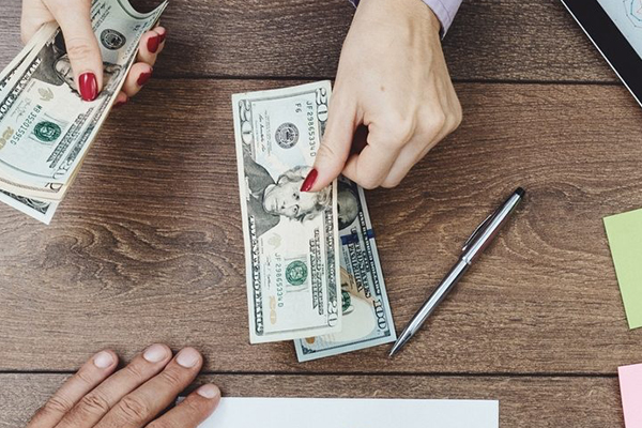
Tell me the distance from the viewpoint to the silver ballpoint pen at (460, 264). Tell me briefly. Depth: 705 millimetres.
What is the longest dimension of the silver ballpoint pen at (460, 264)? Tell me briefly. Roughly 133 millimetres.
